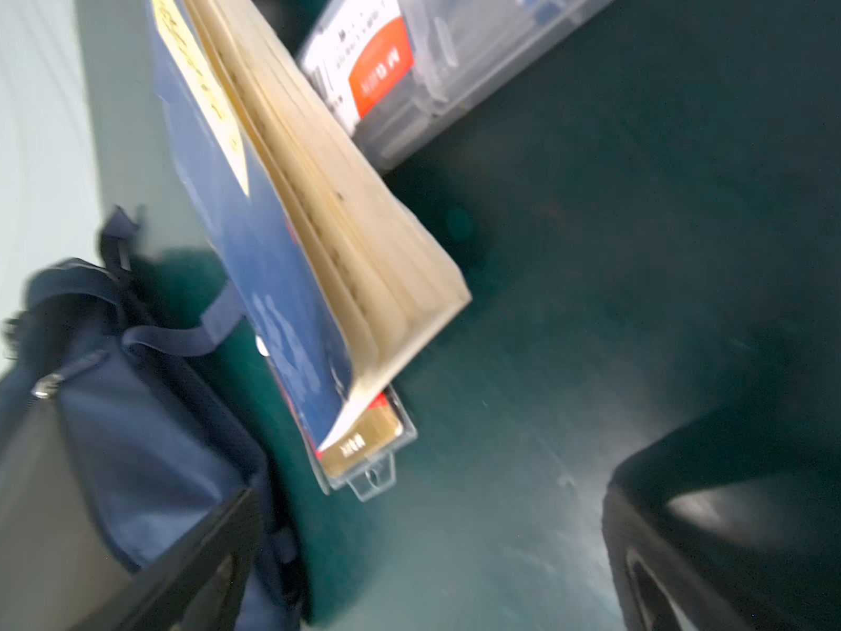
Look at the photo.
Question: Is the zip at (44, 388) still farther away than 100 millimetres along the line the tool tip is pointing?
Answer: yes

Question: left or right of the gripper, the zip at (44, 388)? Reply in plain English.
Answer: With respect to the fingers, the zip at (44, 388) is located on the left.

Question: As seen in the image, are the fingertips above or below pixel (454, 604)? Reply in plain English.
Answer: The fingertips appear above pixel (454, 604) in the image.

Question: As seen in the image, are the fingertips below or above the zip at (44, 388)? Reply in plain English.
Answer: In the image, the fingertips are below the zip at (44, 388).

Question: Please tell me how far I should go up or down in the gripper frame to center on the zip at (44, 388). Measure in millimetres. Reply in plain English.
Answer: In the gripper frame, the vertical correction needed to align with the zip at (44, 388) is 71 millimetres down.

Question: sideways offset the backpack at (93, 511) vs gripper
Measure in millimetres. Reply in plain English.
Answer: The off-center distance of the backpack at (93, 511) from the gripper centerline is 206 millimetres to the left.

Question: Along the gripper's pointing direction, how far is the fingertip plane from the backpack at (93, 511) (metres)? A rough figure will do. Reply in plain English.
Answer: Looking down the gripper's axis, the fingertips are behind the backpack at (93, 511) by 0.08 metres.

